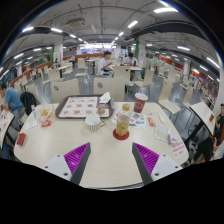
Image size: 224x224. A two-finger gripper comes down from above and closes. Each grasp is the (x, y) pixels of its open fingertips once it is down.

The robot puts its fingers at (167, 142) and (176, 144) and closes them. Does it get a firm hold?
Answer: Yes

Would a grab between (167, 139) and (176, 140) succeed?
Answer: Yes

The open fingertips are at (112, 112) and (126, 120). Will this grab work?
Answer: No

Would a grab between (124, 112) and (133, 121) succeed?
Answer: No

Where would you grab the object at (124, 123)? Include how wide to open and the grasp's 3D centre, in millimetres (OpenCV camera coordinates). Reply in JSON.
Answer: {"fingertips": [[119, 108], [132, 115]], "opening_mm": 70, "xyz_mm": [56, 0, 372]}

